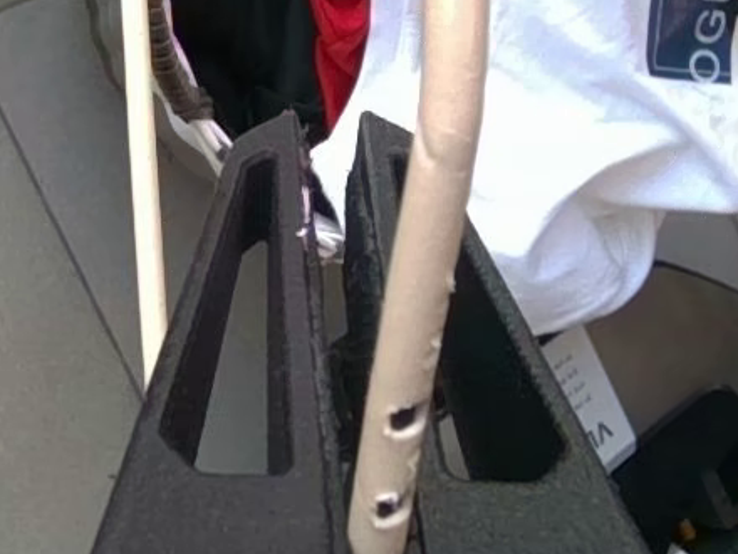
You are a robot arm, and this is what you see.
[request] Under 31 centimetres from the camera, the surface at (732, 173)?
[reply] No.
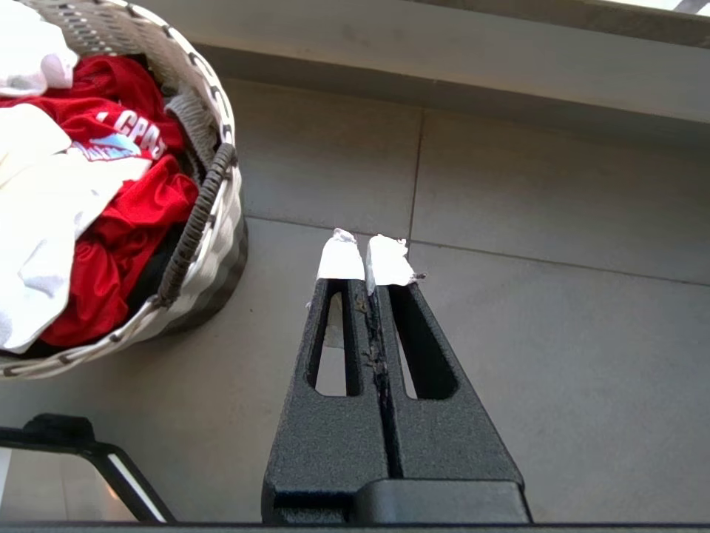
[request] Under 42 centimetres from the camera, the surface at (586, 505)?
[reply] No.
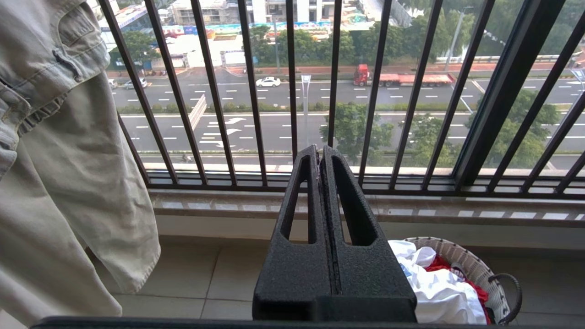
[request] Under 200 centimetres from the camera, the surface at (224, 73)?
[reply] Yes.
